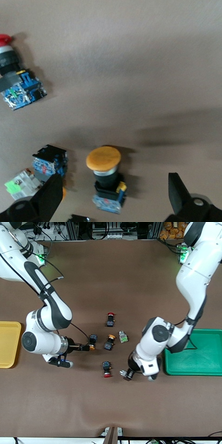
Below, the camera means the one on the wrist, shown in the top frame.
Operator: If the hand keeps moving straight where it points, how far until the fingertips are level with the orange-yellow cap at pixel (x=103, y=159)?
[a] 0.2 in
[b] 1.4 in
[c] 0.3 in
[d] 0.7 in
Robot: [b]
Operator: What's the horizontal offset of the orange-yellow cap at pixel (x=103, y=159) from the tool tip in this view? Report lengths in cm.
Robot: 1.4 cm left
